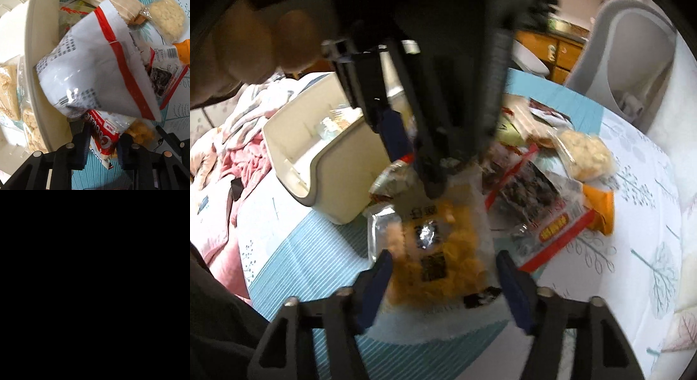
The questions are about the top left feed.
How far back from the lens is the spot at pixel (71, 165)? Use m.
Approximately 0.065 meters.
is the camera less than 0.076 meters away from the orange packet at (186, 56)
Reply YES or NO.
NO
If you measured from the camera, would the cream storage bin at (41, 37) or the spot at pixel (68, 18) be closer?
The cream storage bin at (41, 37) is nearer the lens.
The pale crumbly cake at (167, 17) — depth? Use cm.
9.1 centimeters.
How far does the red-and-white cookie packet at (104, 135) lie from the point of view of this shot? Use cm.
The red-and-white cookie packet at (104, 135) sits about 9.6 centimeters away.
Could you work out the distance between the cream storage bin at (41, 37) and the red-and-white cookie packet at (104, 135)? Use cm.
Around 11.0 centimeters.
